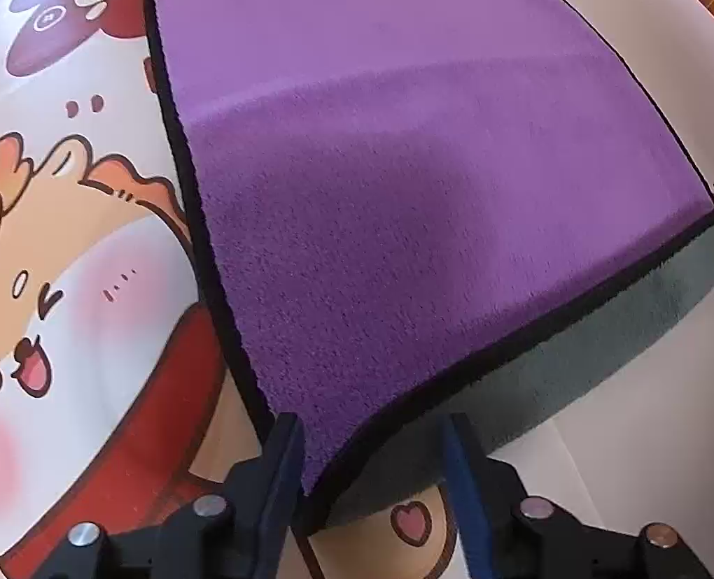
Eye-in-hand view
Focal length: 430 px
Which is further off, the surface at (107, 363) or the purple towel seen at (404, 179)? Answer in a sentence.
=> In this photo, of the surface at (107, 363) and the purple towel seen at (404, 179), the more distant one is the purple towel seen at (404, 179).
what is distance of the tablecloth seen at (40, 277) to the camera
[m] Answer in a sentence.
=> In this image, the depth of the tablecloth seen at (40, 277) is roughly 0.142 meters.
i need the depth for the surface at (214, 370)
[m] Answer in a sentence.
=> Looking through the camera, the surface at (214, 370) is about 0.141 meters away.
Compute the depth of the surface at (414, 545) in camera coordinates. [m] Answer in a sentence.
=> In this image, the depth of the surface at (414, 545) is roughly 0.130 meters.
the depth at the surface at (86, 359) in m? Answer in a sentence.
=> The camera is separated from the surface at (86, 359) by 0.135 meters.
Find the depth of the surface at (659, 578). [m] Answer in a sentence.
=> In this image, the depth of the surface at (659, 578) is roughly 0.048 meters.
